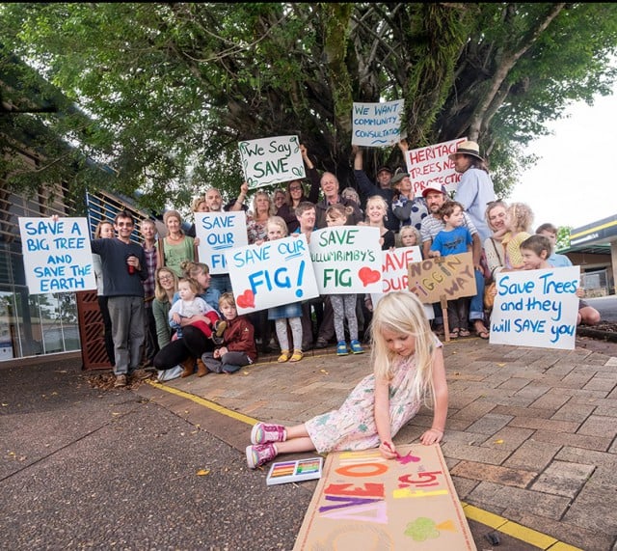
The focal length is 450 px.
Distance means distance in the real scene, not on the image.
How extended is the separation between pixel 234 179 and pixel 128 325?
6867 millimetres

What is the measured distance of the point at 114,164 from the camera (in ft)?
26.2

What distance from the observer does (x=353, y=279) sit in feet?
17.8

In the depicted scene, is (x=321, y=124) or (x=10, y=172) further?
(x=10, y=172)

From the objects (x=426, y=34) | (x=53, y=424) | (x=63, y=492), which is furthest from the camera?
(x=53, y=424)

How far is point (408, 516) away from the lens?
172cm

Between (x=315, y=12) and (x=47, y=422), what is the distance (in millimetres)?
4201

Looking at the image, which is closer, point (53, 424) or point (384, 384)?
point (384, 384)

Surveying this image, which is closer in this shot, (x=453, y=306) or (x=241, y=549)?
(x=241, y=549)

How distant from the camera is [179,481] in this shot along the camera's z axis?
8.00ft

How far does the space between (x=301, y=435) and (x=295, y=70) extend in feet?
6.91

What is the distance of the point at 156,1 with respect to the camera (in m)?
0.99

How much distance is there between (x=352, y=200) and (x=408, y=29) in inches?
211

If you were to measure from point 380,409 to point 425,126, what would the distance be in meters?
1.54

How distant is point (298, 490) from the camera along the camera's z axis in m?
2.20

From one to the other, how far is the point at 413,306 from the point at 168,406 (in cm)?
275

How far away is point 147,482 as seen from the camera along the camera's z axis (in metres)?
2.46

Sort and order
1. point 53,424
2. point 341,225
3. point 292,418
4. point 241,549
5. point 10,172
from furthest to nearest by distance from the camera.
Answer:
point 10,172 → point 341,225 → point 53,424 → point 292,418 → point 241,549

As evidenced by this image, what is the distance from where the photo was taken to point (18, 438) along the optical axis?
11.8ft

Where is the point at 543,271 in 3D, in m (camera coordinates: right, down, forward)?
(2.40, -0.04, 4.62)

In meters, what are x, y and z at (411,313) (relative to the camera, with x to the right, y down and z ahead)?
(0.53, 0.20, 2.36)

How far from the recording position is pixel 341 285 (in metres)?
5.45

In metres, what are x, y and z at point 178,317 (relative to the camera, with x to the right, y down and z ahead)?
(-1.53, 0.50, 5.35)
